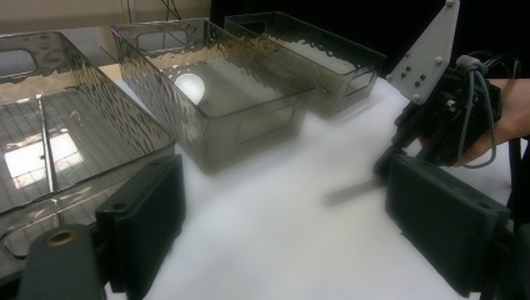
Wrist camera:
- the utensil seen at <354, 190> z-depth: 31.3 cm
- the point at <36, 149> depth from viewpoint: 28.1 cm
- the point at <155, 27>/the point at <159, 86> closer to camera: the point at <159, 86>
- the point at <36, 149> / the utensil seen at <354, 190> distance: 34.6 cm
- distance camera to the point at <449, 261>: 6.9 cm
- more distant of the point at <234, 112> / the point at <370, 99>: the point at <370, 99>
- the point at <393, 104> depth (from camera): 50.1 cm
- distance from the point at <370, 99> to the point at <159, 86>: 36.8 cm
